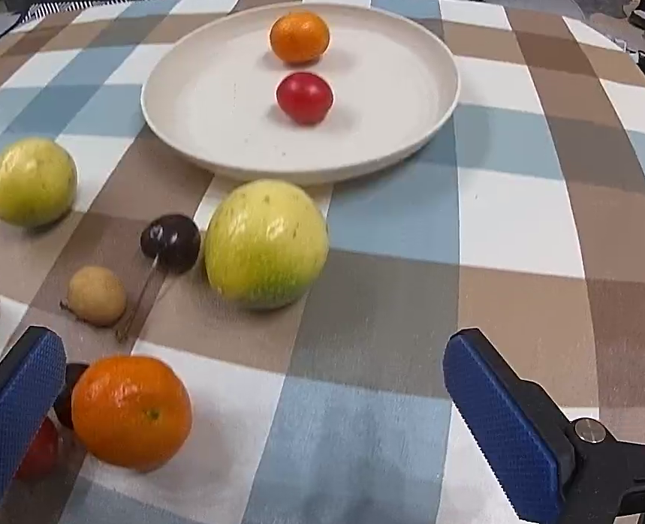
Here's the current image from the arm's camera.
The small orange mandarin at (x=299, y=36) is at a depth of 10.9 in.
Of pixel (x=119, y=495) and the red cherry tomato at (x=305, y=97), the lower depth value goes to pixel (x=119, y=495).
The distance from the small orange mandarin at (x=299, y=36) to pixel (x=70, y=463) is 10.8 in.
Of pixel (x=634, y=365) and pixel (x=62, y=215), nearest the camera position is pixel (x=634, y=365).
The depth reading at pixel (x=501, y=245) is 8.3 in.
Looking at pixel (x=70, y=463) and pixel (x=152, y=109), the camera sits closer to pixel (x=70, y=463).
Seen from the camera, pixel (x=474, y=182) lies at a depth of 9.3 in.
